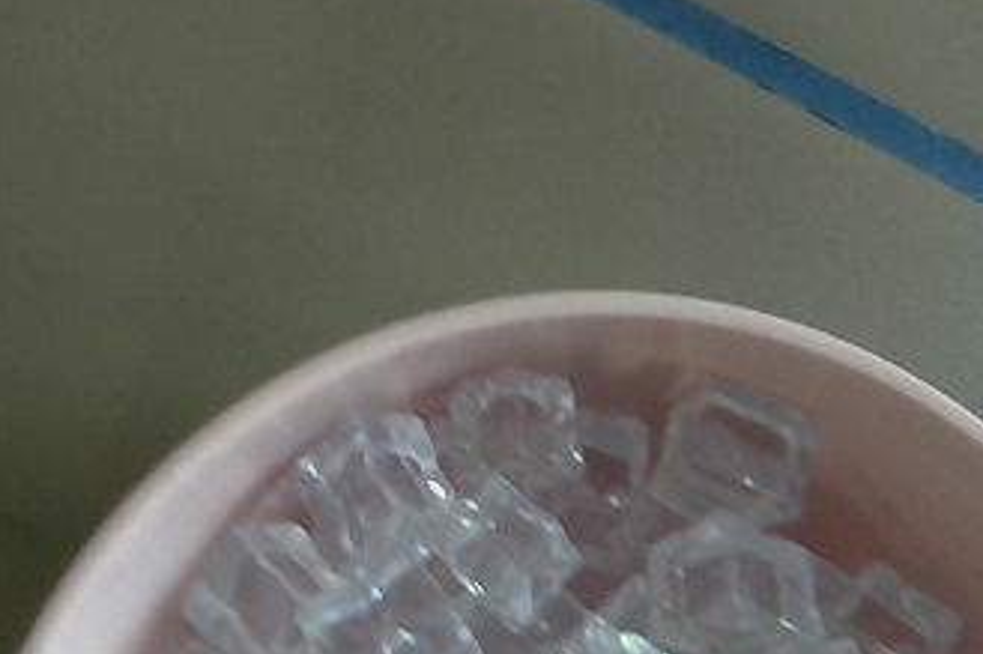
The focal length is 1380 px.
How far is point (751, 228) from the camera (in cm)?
32.3
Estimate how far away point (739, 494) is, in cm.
26.5
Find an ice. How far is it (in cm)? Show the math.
Position in the image: (739, 449)
Endpoints: (663, 444), (805, 463)
Size in pixels = sqrt((805 - 663)**2 + (463 - 444)**2) = 143 px
Physical size ~ 2.7 cm
Depth = focal length * physical size / size in pixels = 1380 * 2.7 / 143 = 26.1 cm
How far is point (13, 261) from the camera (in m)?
0.321
